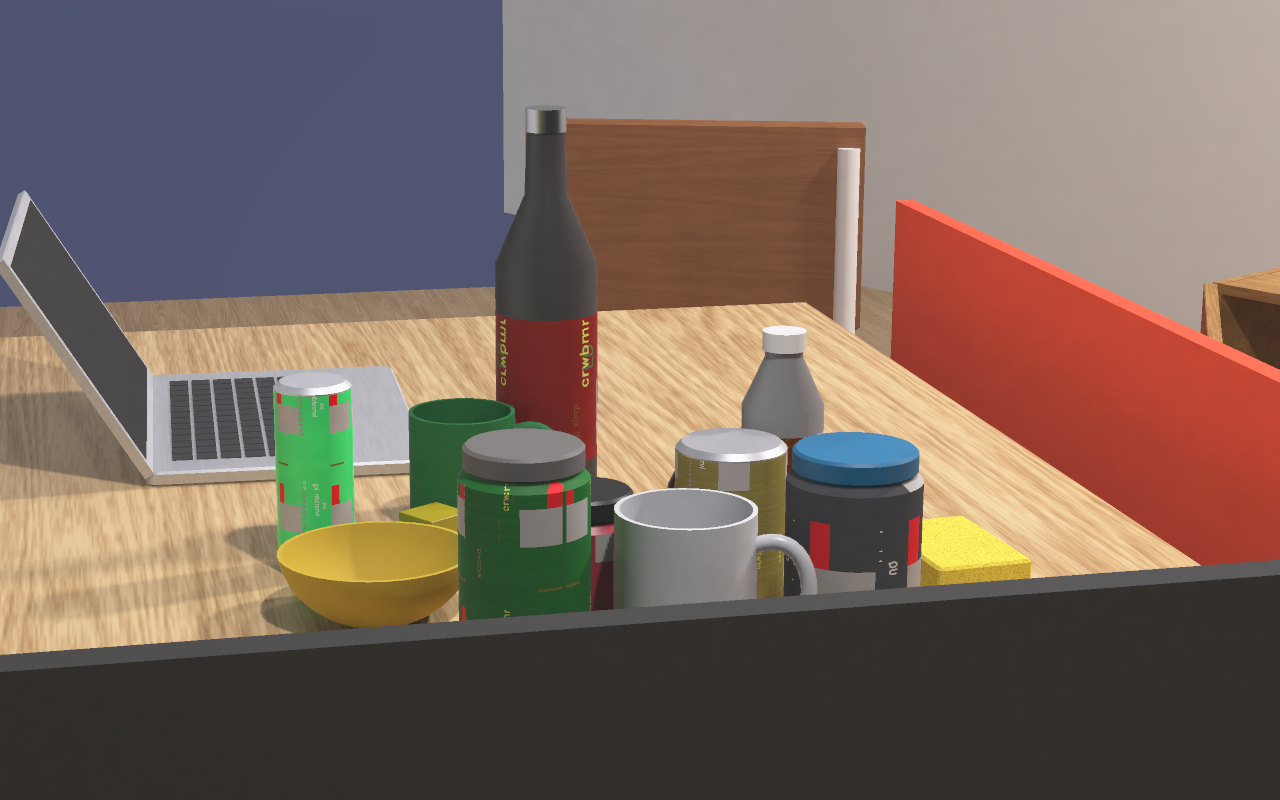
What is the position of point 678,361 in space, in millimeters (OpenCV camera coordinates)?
(37, -37, 2240)

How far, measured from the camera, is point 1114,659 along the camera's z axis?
3.453 feet

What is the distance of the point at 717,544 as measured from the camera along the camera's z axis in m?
1.371

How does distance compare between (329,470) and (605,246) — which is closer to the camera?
(329,470)

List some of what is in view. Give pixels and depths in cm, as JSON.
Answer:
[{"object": "can", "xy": [313, 453], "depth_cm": 158.3}, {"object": "jar", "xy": [855, 512], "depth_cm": 141.6}]

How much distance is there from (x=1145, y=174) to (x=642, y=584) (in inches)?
168.65

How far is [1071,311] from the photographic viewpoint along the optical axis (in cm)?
209.1

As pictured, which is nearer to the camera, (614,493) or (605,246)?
(614,493)

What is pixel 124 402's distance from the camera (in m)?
1.880

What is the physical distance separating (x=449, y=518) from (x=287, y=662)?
67.1 cm

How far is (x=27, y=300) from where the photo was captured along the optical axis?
1.762m

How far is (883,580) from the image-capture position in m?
1.429

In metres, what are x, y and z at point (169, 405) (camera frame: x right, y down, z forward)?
(-0.405, 0.005, 2.015)

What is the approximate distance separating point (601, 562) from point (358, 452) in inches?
19.03

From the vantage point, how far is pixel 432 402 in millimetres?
1723

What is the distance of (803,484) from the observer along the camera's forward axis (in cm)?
143.2

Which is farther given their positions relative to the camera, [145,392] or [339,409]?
[145,392]

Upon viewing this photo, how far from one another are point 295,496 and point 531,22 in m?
5.553
